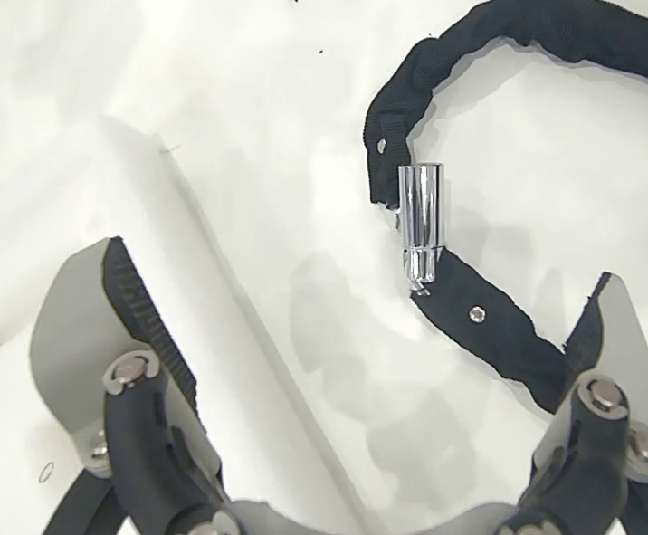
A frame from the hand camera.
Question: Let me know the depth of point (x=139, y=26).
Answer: Its depth is about 29.4 centimetres.

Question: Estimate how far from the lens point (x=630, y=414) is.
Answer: Looks like 7.6 centimetres.

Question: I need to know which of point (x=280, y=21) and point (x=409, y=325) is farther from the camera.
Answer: Point (x=280, y=21) is further away.

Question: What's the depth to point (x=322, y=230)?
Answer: About 23.1 centimetres from the camera.

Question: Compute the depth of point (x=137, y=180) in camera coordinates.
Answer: 23.2 centimetres or so.

